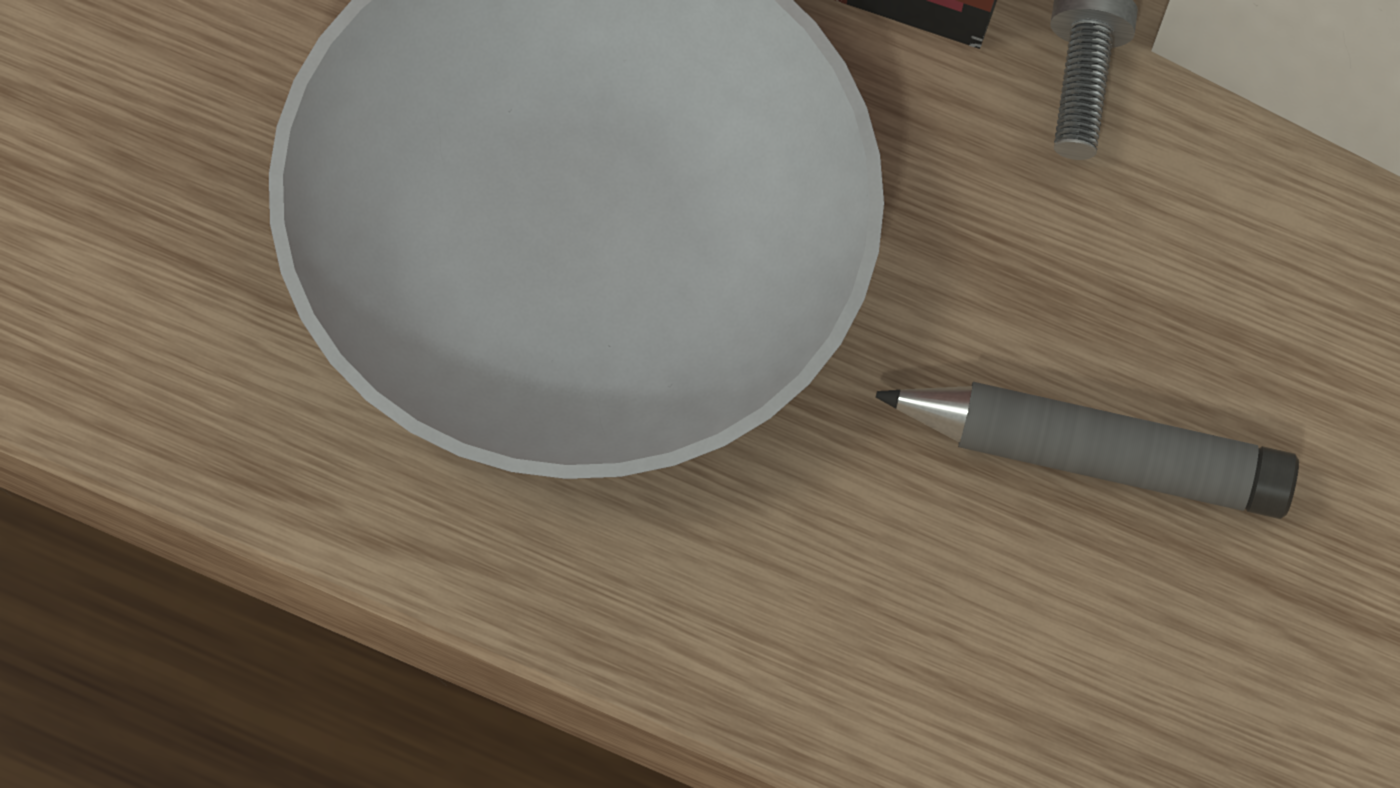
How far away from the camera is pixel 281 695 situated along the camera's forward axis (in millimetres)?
1574

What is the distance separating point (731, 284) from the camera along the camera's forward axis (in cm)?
92.0

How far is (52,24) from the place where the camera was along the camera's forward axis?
938 millimetres

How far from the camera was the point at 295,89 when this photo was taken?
0.90 m

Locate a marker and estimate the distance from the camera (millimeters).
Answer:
[1106, 445], 902 millimeters

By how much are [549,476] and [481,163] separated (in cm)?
8.9

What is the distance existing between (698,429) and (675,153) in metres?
0.07

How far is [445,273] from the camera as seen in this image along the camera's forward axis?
3.012ft

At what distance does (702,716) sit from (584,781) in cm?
68.5

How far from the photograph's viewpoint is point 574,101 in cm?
93.4

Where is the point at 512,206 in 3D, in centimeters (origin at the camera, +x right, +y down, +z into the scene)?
(-4.1, -4.1, 92.5)

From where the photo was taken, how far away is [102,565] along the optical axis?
1588 mm

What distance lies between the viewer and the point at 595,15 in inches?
36.66

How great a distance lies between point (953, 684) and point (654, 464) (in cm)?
8.2

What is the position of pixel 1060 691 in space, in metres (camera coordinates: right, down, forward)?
(0.077, 0.063, 0.896)
